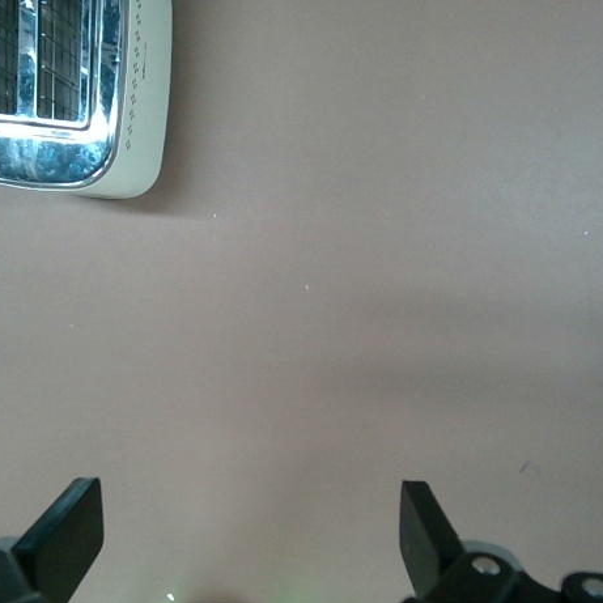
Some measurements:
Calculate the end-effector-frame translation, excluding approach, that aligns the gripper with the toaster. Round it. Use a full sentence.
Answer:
The in-plane displacement between the gripper axis and the toaster amounts to 8 inches to the left and 10 inches up.
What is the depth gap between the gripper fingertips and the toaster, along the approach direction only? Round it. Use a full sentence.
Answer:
The forward offset of the toaster from the gripper's fingertips along the gripper's pointing direction is 12 inches.
